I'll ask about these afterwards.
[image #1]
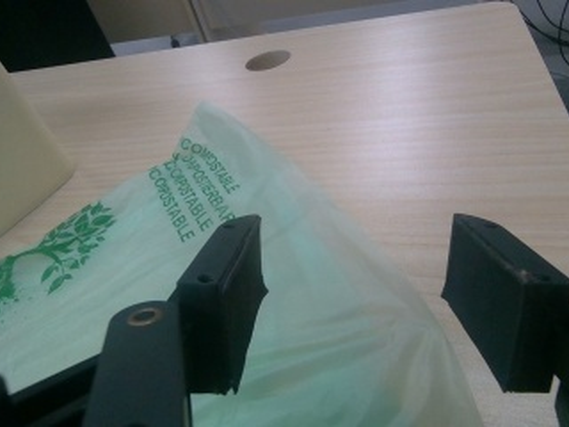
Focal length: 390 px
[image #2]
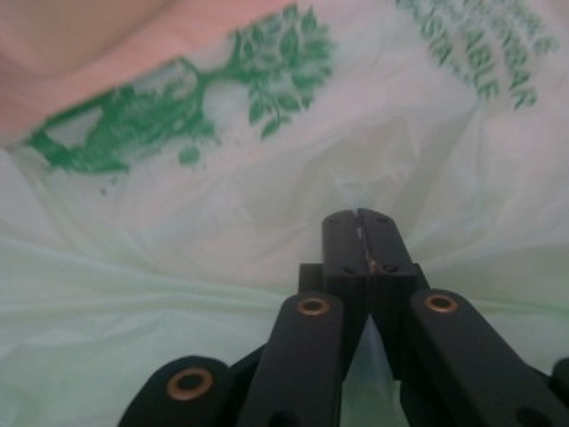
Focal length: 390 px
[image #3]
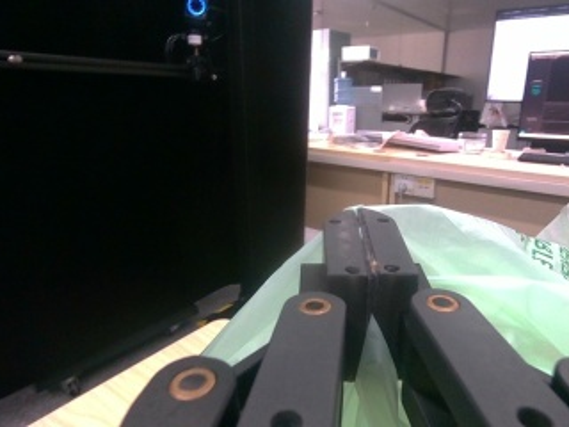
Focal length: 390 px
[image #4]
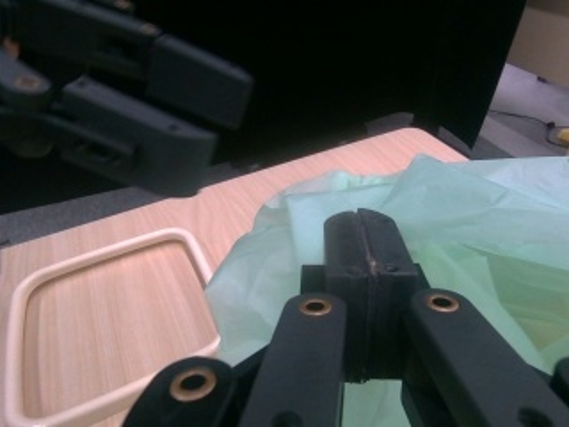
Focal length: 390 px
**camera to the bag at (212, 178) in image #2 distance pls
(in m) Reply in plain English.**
0.144 m or so.

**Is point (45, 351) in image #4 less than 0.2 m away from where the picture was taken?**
Nope.

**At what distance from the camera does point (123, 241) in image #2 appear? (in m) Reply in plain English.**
Close to 0.137 m.

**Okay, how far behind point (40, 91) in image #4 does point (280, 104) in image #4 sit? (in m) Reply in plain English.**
My estimate is 1.257 m.

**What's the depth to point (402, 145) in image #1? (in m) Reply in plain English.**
0.248 m from the camera.

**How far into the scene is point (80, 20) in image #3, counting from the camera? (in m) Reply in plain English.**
I'd estimate 1.073 m.

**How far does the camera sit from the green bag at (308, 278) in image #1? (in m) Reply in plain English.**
It's 0.190 m away.

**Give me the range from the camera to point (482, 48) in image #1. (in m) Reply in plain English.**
Close to 0.316 m.

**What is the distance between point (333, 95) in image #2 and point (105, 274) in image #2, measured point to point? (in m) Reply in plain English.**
0.104 m

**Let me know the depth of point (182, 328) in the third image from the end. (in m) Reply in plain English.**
It's roughly 0.109 m from the lens.

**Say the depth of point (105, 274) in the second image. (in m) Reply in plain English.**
About 0.131 m.

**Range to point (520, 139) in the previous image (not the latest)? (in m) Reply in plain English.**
The camera is 1.584 m from point (520, 139) in the previous image (not the latest).

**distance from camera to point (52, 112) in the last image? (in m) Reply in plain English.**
0.106 m, roughly.

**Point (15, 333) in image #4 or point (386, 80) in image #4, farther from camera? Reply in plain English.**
Point (386, 80) in image #4 is further.

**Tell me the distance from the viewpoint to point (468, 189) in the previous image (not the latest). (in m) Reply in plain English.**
1.399 m, roughly.

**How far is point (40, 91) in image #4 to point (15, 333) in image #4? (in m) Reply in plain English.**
About 0.297 m, straight-line.

